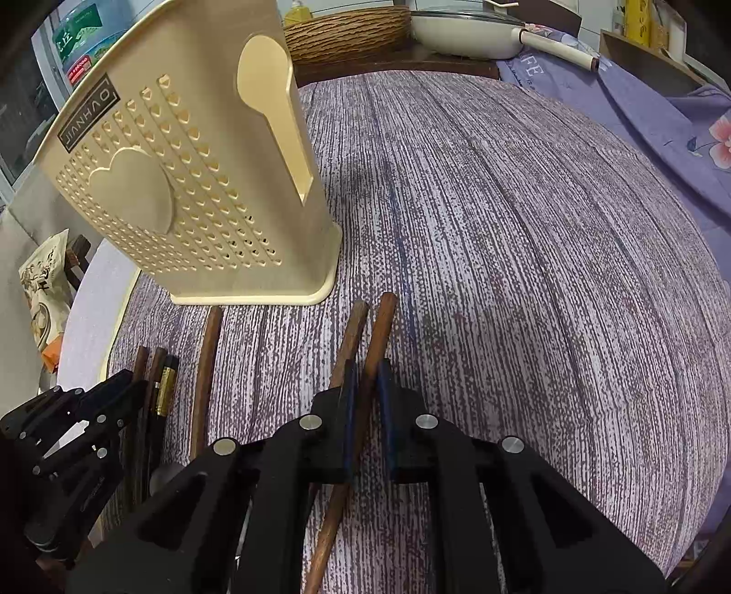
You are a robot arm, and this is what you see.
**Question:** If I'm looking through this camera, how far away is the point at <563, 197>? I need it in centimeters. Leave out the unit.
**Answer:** 16.9

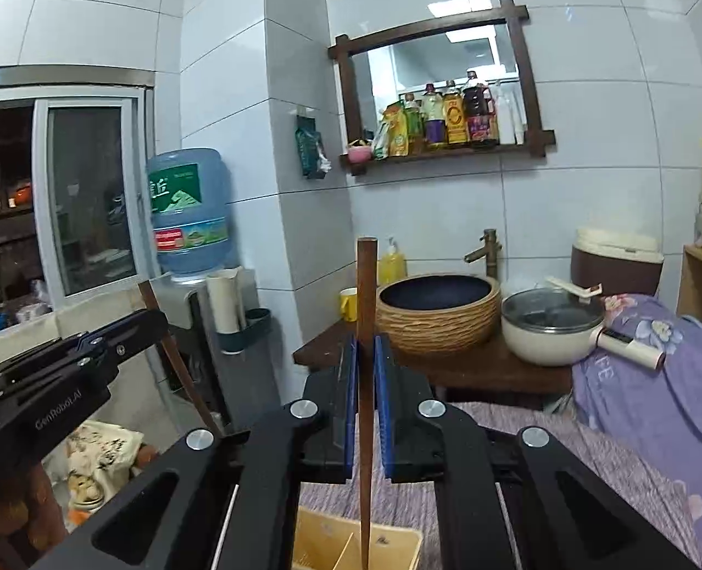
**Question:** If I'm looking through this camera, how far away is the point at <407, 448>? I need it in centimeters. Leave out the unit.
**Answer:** 7.3

